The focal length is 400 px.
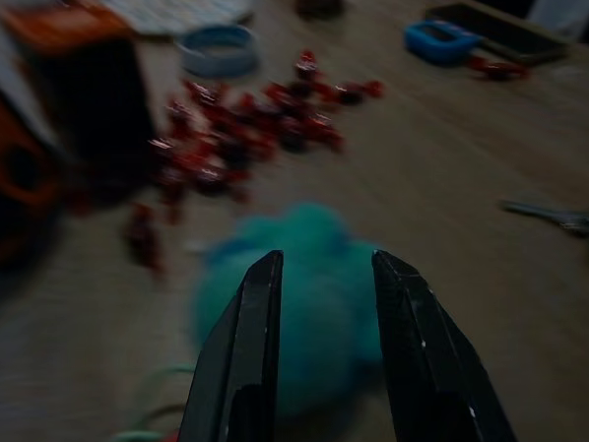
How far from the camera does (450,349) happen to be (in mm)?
73

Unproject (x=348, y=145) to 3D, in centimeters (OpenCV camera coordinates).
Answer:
(4.0, -5.6, 29.2)

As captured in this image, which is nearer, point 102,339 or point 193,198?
point 102,339

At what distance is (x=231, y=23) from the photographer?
45.3 centimetres

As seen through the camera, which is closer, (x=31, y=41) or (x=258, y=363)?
(x=258, y=363)

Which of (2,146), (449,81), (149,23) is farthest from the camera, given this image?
(149,23)

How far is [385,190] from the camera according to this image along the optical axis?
258 mm

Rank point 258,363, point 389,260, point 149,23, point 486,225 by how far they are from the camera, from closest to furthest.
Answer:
1. point 258,363
2. point 389,260
3. point 486,225
4. point 149,23

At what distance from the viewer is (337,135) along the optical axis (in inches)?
11.54

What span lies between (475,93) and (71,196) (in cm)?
33.4

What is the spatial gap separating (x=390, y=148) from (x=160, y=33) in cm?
29.3

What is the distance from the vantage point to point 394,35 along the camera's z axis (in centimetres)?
44.3

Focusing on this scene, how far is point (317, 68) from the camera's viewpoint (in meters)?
0.378

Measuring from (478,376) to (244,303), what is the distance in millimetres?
46

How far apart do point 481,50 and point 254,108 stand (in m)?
0.279

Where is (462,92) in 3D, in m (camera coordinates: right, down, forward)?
(0.152, -0.116, 0.355)

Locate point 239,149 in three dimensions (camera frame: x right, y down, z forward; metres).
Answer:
(-0.037, -0.049, 0.274)

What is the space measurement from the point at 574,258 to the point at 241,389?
8.93 inches

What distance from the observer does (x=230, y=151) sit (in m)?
0.271

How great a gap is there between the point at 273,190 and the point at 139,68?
113 millimetres

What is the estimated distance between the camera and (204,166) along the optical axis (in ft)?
0.859

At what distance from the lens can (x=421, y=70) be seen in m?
0.384

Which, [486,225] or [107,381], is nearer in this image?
[107,381]
